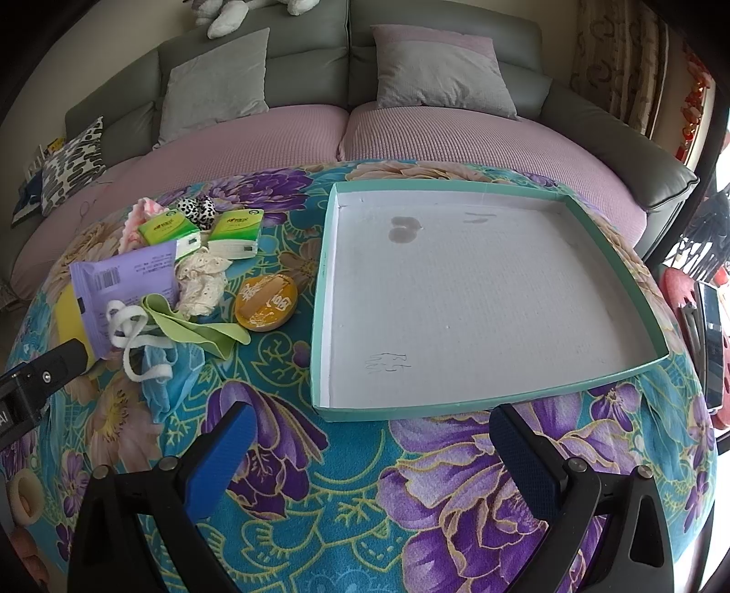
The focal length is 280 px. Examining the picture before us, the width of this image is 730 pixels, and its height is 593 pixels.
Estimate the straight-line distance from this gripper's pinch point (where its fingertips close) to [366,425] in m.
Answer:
0.044

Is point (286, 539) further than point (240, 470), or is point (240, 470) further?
point (240, 470)

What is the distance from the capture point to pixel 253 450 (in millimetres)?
154

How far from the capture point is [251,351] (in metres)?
0.193

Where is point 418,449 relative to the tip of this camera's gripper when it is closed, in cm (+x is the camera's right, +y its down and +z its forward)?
(2.8, 3.9, 2.5)

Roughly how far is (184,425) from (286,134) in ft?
1.812

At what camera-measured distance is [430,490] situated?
139 mm

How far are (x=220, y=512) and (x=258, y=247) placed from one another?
23.4 cm

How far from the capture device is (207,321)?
0.666ft

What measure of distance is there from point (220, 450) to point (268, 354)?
119 mm

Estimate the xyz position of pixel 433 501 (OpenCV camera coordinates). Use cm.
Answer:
(3.7, 10.3, 13.5)

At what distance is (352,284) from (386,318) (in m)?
0.041

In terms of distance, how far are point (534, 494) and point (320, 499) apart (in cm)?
11.9

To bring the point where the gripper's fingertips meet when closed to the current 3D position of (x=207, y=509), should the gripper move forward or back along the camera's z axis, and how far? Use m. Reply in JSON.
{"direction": "back", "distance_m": 0.068}

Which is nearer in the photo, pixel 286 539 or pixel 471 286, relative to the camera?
pixel 286 539

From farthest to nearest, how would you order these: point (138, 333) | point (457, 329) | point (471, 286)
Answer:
point (471, 286)
point (457, 329)
point (138, 333)

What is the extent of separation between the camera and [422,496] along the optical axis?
0.450ft

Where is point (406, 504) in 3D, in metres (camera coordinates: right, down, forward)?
(0.021, 0.104, 0.135)

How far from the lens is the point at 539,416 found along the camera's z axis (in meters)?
0.159

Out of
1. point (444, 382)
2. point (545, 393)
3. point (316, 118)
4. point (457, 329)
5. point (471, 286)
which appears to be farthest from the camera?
point (316, 118)

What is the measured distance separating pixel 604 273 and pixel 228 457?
34.0cm

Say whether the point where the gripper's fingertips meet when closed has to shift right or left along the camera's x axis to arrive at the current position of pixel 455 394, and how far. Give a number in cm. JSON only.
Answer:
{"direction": "right", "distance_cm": 5.3}

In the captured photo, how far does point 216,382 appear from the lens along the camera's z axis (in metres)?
0.179

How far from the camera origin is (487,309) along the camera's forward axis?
0.662ft

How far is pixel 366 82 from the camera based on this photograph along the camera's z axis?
663 mm

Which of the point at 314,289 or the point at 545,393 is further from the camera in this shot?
the point at 314,289

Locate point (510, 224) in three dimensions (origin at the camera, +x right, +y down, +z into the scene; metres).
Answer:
(0.151, -0.106, 0.263)
